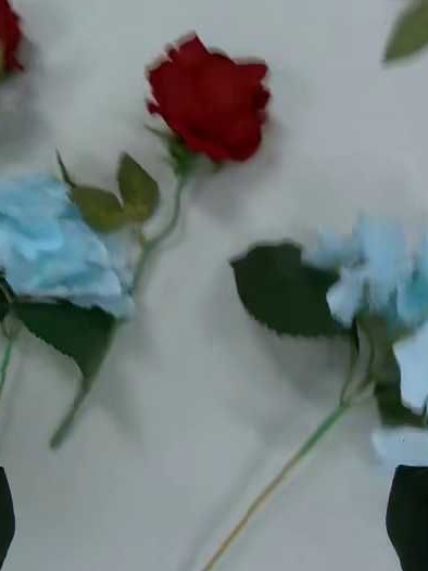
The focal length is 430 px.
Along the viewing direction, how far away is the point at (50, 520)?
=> Measured from the camera, the point at (50, 520) is 309 mm away.
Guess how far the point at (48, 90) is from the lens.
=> The point at (48, 90) sits 363 mm from the camera.
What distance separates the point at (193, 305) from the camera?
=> The point at (193, 305) has a depth from the camera of 313 mm.
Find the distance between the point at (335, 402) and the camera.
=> From the lens, the point at (335, 402) is about 288 mm away.
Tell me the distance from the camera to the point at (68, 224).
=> The distance between the lens and the point at (68, 224) is 266 mm.
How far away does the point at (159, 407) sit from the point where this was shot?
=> Relative to the camera, the point at (159, 407) sits at a depth of 307 mm.
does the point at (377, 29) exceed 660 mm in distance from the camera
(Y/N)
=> N.
